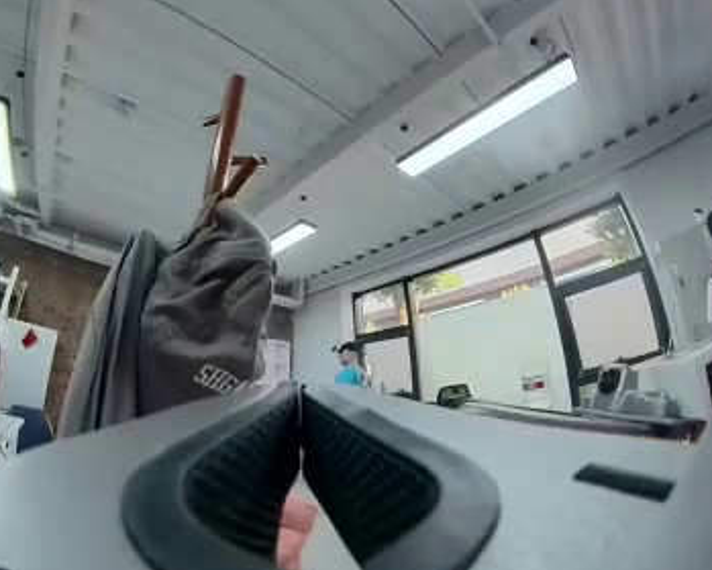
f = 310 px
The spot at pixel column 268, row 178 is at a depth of 2.51 m.
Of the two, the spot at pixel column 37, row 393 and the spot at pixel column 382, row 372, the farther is the spot at pixel column 382, row 372.
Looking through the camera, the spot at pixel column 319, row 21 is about 1.26 m away.
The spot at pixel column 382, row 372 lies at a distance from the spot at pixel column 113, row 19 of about 4.52 m.
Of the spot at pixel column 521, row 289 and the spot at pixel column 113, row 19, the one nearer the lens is the spot at pixel column 113, row 19.
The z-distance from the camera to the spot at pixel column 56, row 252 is 2.59 m.
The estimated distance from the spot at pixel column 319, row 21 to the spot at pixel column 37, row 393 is 3.75 m.
